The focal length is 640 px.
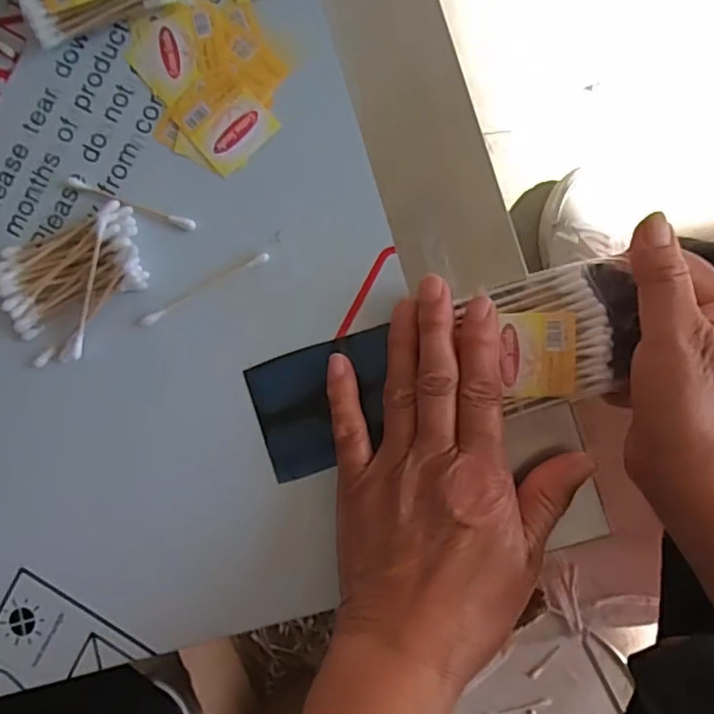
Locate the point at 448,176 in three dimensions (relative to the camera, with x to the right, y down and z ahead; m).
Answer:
(0.045, -0.088, 0.313)

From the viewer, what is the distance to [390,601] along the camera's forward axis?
0.858 feet

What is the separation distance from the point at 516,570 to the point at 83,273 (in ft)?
0.811

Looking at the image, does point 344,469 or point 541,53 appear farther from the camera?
point 541,53

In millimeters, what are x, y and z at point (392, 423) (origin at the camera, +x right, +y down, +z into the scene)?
(16, 30, 293)

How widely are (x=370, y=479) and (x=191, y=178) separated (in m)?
0.177

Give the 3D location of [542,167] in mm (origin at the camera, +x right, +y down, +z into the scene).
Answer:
(222, -226, 765)

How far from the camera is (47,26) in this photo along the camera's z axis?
32.6cm

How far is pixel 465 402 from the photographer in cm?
28.6

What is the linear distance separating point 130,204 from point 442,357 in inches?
7.05

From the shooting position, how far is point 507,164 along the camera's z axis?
770 millimetres

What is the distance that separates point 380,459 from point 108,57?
0.253 metres

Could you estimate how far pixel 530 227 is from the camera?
0.757 meters

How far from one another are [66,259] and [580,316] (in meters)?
0.252

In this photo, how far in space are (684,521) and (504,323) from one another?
0.368 feet

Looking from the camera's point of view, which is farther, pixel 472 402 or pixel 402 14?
pixel 402 14

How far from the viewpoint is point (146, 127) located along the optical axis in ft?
1.098

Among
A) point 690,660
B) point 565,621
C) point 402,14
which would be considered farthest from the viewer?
point 565,621

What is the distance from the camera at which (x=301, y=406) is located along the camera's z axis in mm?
323

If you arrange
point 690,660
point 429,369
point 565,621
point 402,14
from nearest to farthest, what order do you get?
1. point 690,660
2. point 429,369
3. point 402,14
4. point 565,621

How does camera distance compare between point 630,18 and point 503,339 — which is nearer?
point 503,339

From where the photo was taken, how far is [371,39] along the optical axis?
32.0 centimetres

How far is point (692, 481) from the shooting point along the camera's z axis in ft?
0.829
